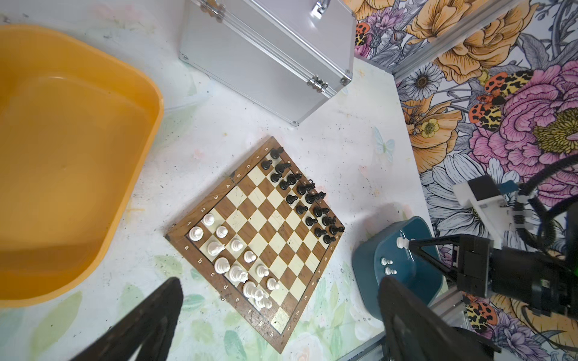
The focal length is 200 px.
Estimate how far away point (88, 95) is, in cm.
27.0
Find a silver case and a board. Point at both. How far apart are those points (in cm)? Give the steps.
Silver case: at (280, 54), depth ~ 30.6 cm
Board: at (247, 205), depth ~ 33.5 cm
Difference across the image ~ 22.3 cm
Depth difference = 33.5 - 30.6 = 2.9 cm
Total distance = sqrt(difference across the image**2 + depth difference**2) = sqrt(22.3**2 + 2.9**2) = 22.5 cm
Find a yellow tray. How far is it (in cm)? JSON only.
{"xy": [81, 106], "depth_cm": 26.4}
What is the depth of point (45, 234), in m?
0.22
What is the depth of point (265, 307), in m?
0.31
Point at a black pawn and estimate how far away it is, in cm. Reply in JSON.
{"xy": [275, 152], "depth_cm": 38.0}
